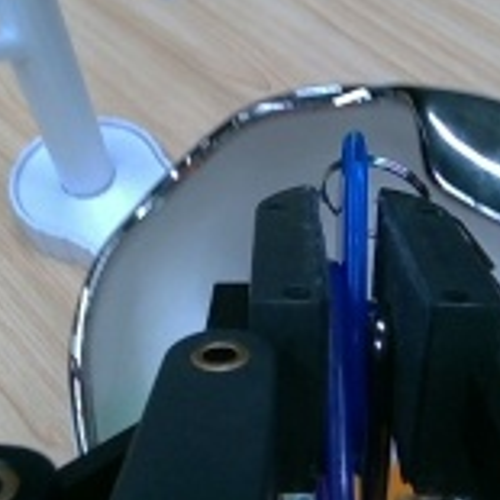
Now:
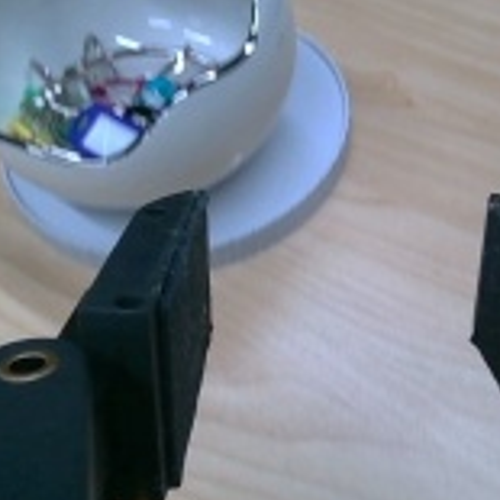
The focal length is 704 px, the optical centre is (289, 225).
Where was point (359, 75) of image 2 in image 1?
out of view
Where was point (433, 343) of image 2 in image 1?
out of view
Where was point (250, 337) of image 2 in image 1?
out of view
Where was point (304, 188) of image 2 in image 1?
out of view
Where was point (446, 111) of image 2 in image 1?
out of view
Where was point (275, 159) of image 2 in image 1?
out of view
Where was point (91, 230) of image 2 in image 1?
out of view
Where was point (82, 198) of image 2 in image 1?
out of view
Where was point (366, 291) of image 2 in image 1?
out of view
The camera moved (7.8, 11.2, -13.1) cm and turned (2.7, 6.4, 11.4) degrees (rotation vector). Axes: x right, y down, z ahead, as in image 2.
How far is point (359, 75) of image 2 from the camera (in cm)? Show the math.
Match in image 1: out of view, so can't triangulate
Depth by eye: about 36.7 cm
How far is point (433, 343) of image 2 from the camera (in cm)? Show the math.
Match in image 1: out of view, so can't triangulate
Depth by eye: about 27.3 cm
